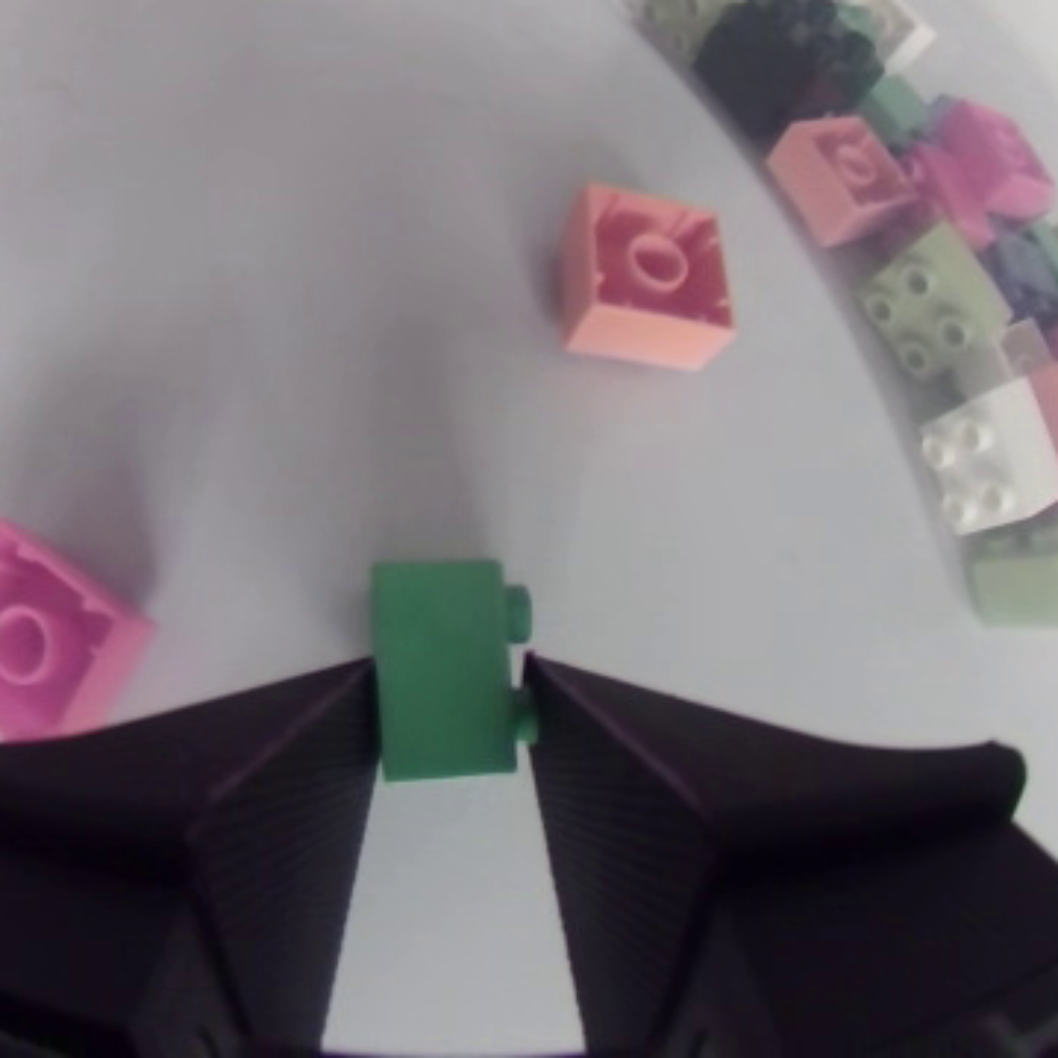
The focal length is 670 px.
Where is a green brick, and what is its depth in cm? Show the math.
Location: (448, 612)
Endpoints: (448, 562), (459, 773)
Size in the image = √((459 − 448)² + (773 − 562)²) = 211 px
Physical size ≈ 3.2 cm
Distance from the camera = focal length × physical size / size in the image = 670 × 3.2 / 211 = 10.2 cm
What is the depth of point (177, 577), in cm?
11.9
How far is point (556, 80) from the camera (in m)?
0.16
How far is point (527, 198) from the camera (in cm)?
15.1
